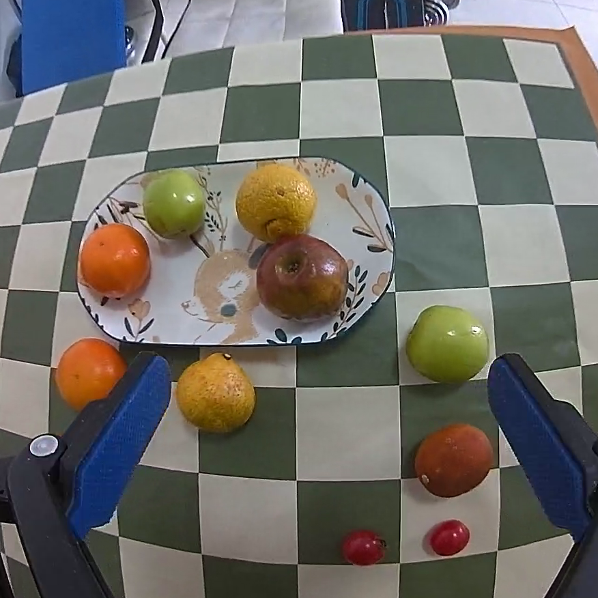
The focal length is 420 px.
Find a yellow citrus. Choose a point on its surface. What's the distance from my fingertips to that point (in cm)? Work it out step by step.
Where the fingertips would meet: pixel (330, 355), depth ~ 12.9 cm
Yellow citrus: pixel (275, 200), depth ~ 29.1 cm
Ahead = object depth - fingertip depth = 29.1 - 12.9 = 16.2 cm
Right of the fingertips ~ -3.7 cm
Down from the fingertips ~ -6.4 cm
Distance = sqrt(ahead**2 + right**2 + down**2) = sqrt(16.2**2 + (-3.7)**2 + (-6.4)**2) = 17.8 cm
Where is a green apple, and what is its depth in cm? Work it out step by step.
Position in the image: (446, 342)
Opposite edges: (431, 379), (466, 310)
Size in the image = sqrt((466 - 431)**2 + (379 - 310)**2) = 77 px
Real size ~ 5.3 cm
Depth = focal length * real size / size in the image = 420 * 5.3 / 77 = 28.9 cm
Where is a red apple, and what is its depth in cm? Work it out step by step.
Position in the image: (302, 277)
Opposite edges: (257, 277), (347, 277)
Size in the image = 347 - 257 = 90 px
Real size ~ 6.1 cm
Depth = focal length * real size / size in the image = 420 * 6.1 / 90 = 28.5 cm
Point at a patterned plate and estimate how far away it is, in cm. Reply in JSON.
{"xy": [199, 295], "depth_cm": 32.9}
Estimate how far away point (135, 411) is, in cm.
9.0
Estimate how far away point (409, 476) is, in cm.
27.5
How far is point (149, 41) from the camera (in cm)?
89.4
